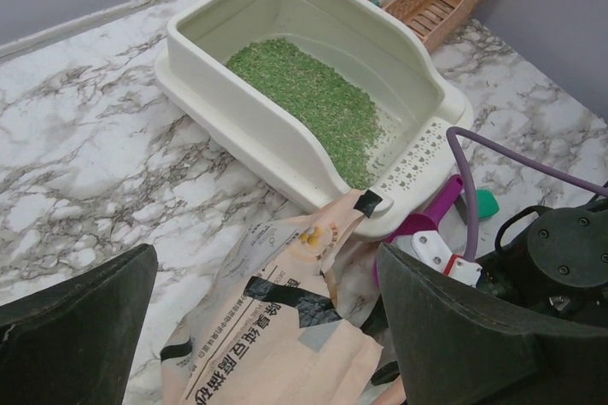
1. As the frame is displayed, does the scoop at pixel (422,221) sit down or up from the paper bag at pixel (263,347)?
up
2. In the picture, would the scoop at pixel (422,221) be moved right or left to get to the paper bag at pixel (263,347)?
left
3. Would carrying the paper bag at pixel (263,347) to the scoop at pixel (422,221) move it farther from the camera or closer to the camera?
farther
